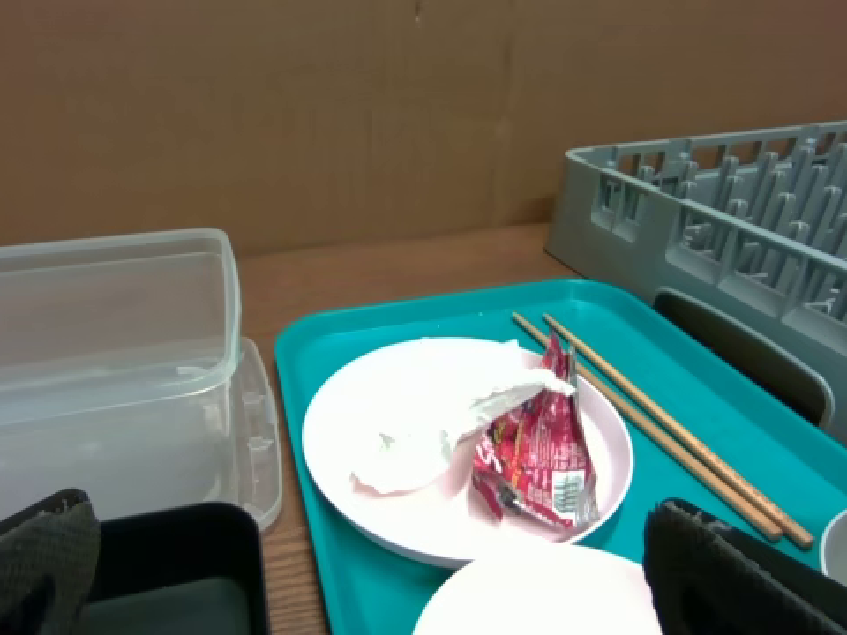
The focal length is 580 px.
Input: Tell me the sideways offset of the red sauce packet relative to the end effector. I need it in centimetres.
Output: right by 8 cm
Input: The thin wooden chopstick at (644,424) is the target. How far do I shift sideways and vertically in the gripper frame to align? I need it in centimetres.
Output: right by 17 cm; down by 14 cm
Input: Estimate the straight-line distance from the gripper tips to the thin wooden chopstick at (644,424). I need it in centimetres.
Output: 31 cm
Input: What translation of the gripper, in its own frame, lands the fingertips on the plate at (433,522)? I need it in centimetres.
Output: right by 3 cm; down by 15 cm; forward by 15 cm
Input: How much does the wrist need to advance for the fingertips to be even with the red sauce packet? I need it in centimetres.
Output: 16 cm
